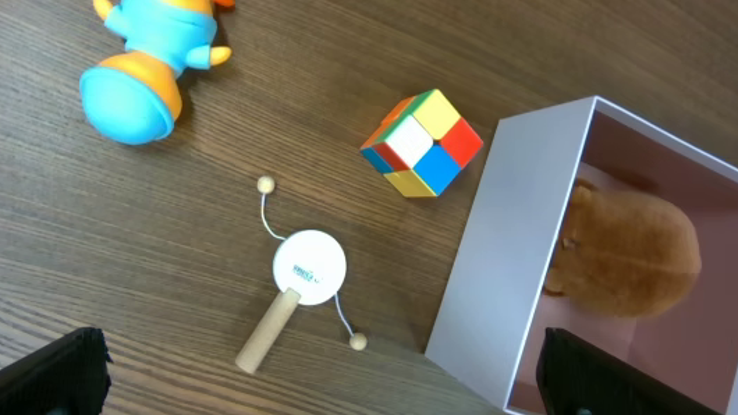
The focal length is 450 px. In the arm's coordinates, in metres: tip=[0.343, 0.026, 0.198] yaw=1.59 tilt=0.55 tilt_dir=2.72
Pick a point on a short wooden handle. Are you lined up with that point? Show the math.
Short wooden handle: pixel (276, 316)
Spot straight below the gripper: (243, 250)
Offset right in the picture ≈ 0.020 m
Offset up in the picture ≈ -0.041 m
Picture right, in the arm's axes = (cos(yaw), sin(yaw)) = (cos(1.59), sin(1.59)) = (-0.019, 1.000)
Picture up, in the arm's axes = (-sin(yaw), cos(yaw)) = (-1.000, -0.019)
Move = offset right × picture right + offset up × picture up = 0.020 × (-0.019, 1.000) + (-0.041) × (-1.000, -0.019) = (0.041, 0.021) m
Target = tip + move = (0.343, 0.026) + (0.041, 0.021) = (0.384, 0.047) m
Length of the move = √(0.041² + 0.021²) = 0.046 m
Lined up (within 0.02 m)? 0.046 ≥ 0.02, so no
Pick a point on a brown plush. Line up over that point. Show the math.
Brown plush: pixel (625, 265)
Spot straight below the gripper: (243, 250)
Offset right in the picture ≈ 0.244 m
Offset up in the picture ≈ -0.008 m
Picture right, in the arm's axes = (cos(yaw), sin(yaw)) = (cos(1.59), sin(1.59)) = (-0.019, 1.000)
Picture up, in the arm's axes = (-sin(yaw), cos(yaw)) = (-1.000, -0.019)
Move = offset right × picture right + offset up × picture up = 0.244 × (-0.019, 1.000) + (-0.008) × (-1.000, -0.019) = (0.003, 0.244) m
Target = tip + move = (0.343, 0.026) + (0.003, 0.244) = (0.346, 0.270) m
Length of the move = √(0.003² + 0.244²) = 0.244 m
Already lined up (within 0.02 m)? 0.244 ≥ 0.02, so no
